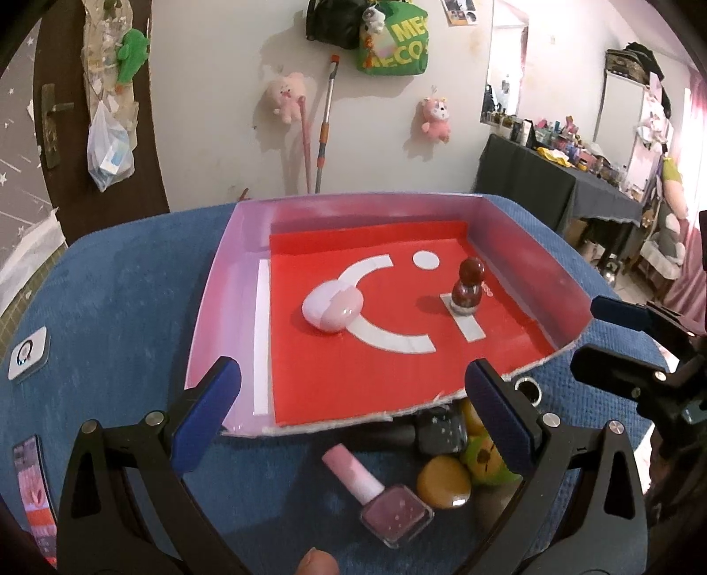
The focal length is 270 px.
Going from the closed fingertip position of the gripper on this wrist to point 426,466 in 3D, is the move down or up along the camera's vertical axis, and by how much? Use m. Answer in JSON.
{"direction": "down", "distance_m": 0.074}

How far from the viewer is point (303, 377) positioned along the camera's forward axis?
19.5 cm

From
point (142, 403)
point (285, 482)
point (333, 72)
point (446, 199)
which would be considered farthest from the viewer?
point (333, 72)

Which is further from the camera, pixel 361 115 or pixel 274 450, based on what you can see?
pixel 361 115

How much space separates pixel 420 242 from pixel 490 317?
13.3 cm

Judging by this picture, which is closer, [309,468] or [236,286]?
[309,468]

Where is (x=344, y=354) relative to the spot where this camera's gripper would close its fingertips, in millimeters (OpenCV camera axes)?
(-5, 22, 84)

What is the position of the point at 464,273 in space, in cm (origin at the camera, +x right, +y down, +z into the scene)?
(10.3, -0.9, 23.3)

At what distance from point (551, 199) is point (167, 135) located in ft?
6.103

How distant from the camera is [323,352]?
0.704 feet

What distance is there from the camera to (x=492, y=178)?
1354mm

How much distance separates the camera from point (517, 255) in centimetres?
27.7

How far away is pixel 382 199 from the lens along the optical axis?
1.002 ft

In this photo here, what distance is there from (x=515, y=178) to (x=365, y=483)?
151.8 centimetres

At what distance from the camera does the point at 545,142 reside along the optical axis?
1.204 m

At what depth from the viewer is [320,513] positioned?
0.398ft

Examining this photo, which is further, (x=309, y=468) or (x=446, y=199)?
(x=446, y=199)

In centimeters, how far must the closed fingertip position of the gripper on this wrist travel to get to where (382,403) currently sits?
7.6

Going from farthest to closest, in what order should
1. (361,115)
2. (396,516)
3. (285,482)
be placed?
(361,115), (285,482), (396,516)

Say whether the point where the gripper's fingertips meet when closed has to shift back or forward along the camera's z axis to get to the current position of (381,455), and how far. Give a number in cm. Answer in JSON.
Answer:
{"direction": "forward", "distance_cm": 2.3}

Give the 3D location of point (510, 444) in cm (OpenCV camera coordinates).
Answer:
(5.0, 5.0, 6.3)

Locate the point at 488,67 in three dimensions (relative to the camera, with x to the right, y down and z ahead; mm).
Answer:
(772, -1203, 1021)

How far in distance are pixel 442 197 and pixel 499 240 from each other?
91 millimetres

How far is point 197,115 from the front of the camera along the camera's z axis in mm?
959

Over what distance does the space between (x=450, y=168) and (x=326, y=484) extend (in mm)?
1626

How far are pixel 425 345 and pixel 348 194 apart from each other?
181 mm

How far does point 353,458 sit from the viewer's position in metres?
0.142
